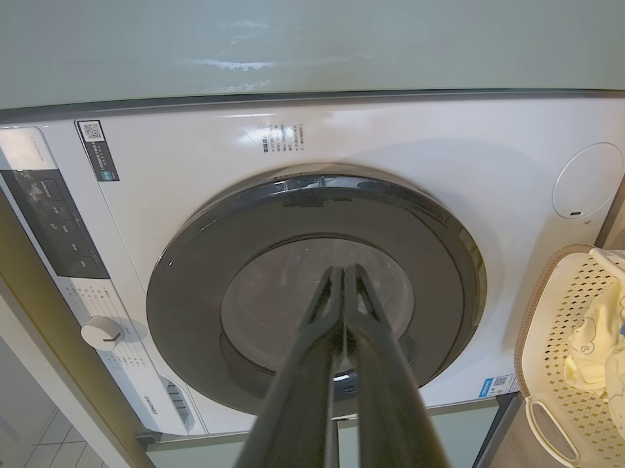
Which of the door near 271,290 and pixel 361,195 is at the front, depth-wise? Return JSON. Answer: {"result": "pixel 361,195"}
What's the length of the vector from the door near 271,290 to pixel 361,195, in cm? Return JSON. Answer: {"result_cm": 21.9}
Pixel 86,414 or pixel 104,149, farther from camera? Return JSON. Answer: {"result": "pixel 86,414"}
Need the farther of pixel 582,428 and pixel 376,47 from the camera. Return JSON. Answer: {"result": "pixel 582,428"}
For this image, determine the depth of pixel 136,287. Use cm. Return JSON. Answer: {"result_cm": 45.5}
